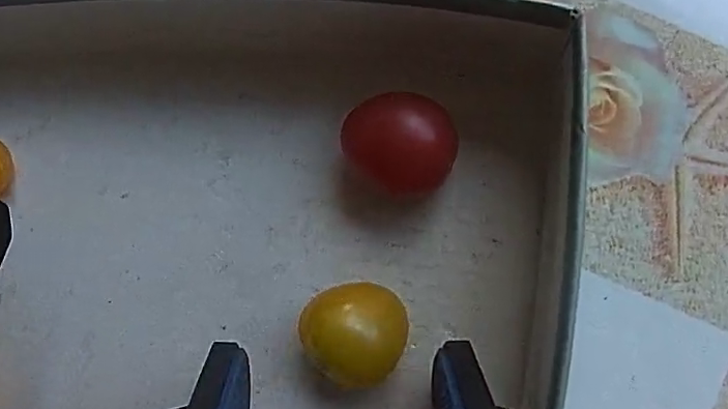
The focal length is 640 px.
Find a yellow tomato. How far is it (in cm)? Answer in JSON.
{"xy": [353, 334], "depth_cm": 12.2}
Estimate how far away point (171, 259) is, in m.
0.150
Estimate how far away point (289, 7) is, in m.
0.127
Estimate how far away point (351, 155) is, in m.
0.132
